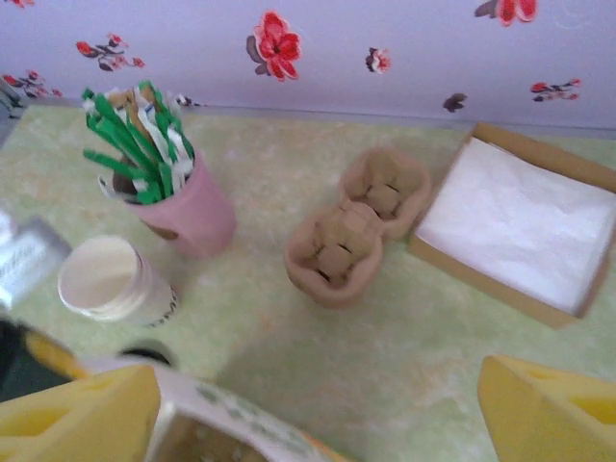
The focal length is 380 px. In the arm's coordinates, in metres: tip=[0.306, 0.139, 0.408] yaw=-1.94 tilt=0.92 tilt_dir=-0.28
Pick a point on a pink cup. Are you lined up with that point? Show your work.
Pink cup: pixel (195, 218)
Spot straight below the gripper: (357, 417)
Offset right in the image ≈ -0.182 m
Offset up in the image ≈ 0.226 m
Image right, in the arm's axes = (cos(yaw), sin(yaw)) = (cos(-1.94), sin(-1.94)) = (-0.361, -0.933)
Image up, in the arm's axes = (-sin(yaw), cos(yaw)) = (0.933, -0.361)
Move = offset right · image right + offset up · image up = -0.182 · (-0.361, -0.933) + 0.226 · (0.933, -0.361) = (0.277, 0.088) m
Target = tip + move = (0.306, 0.139) + (0.277, 0.088) = (0.583, 0.227) m
Distance to move = √(0.277² + 0.088²) = 0.291 m
Lined up (within 0.02 m)? 0.291 ≥ 0.02, so no
